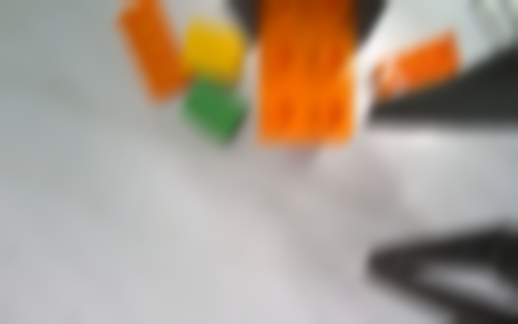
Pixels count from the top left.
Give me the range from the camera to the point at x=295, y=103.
approx. 0.083 m
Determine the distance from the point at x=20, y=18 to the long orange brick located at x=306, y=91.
approx. 0.268 m
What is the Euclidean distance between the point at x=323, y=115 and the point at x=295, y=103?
approx. 0.010 m
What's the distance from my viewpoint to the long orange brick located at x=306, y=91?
approx. 0.083 m
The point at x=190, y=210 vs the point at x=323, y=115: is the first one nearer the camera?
no
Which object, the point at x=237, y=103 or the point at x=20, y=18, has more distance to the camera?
the point at x=20, y=18
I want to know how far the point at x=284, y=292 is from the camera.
approx. 0.227 m
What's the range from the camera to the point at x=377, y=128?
approx. 0.208 m
